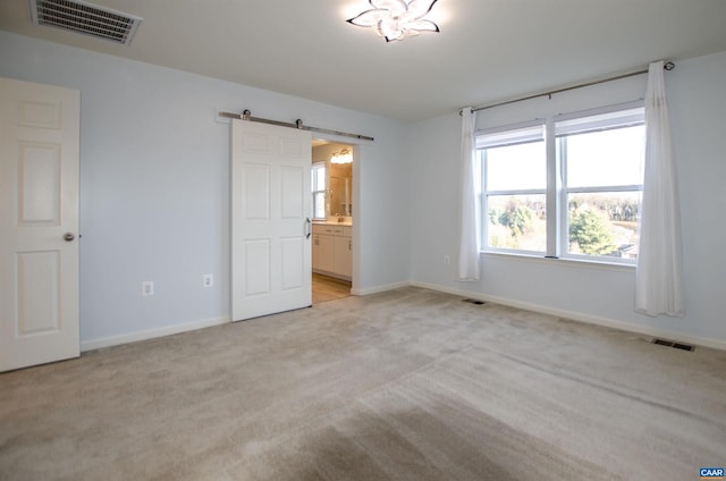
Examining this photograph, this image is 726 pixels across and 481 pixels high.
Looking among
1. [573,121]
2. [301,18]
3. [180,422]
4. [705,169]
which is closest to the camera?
[180,422]

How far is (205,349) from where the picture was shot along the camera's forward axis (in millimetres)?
3008

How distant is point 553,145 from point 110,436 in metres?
4.55

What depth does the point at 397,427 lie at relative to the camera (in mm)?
1920

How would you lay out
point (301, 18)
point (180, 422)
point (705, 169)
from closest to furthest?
point (180, 422)
point (301, 18)
point (705, 169)

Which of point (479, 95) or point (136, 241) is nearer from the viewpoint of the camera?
point (136, 241)

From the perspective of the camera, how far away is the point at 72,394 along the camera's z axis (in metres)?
2.27

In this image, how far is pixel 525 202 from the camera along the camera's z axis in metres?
4.37

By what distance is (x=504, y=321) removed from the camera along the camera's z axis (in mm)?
3797

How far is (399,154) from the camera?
5.46 m

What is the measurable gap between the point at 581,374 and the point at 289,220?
124 inches

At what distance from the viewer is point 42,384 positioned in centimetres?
240

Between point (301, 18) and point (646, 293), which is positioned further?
point (646, 293)

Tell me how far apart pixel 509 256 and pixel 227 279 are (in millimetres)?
3322

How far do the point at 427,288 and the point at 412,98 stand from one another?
2.69m

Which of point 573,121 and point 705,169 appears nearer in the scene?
point 705,169

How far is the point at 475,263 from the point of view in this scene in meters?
4.60

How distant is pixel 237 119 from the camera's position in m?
3.71

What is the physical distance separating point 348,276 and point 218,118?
124 inches

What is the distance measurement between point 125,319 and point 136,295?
0.22 metres

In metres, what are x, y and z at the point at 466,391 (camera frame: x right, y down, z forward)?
(0.67, 0.98, 2.31)

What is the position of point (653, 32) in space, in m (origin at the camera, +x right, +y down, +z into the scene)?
(2.18, -1.56, 2.68)

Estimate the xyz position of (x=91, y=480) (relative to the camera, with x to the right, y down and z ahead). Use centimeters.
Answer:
(-117, 103, 154)
